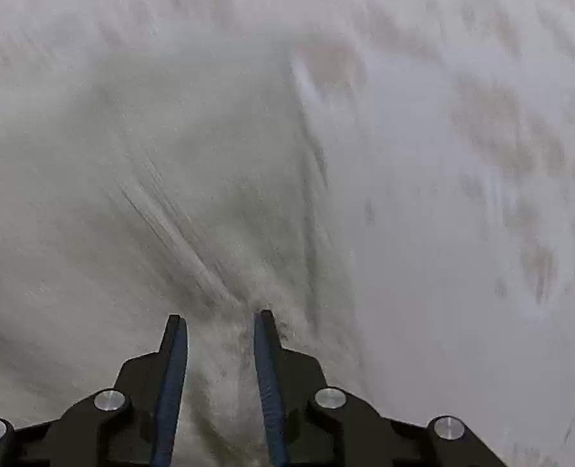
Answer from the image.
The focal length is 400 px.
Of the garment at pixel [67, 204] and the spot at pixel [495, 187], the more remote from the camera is the spot at pixel [495, 187].
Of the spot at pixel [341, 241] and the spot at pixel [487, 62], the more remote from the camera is the spot at pixel [487, 62].
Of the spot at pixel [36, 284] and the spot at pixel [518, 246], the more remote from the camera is the spot at pixel [518, 246].
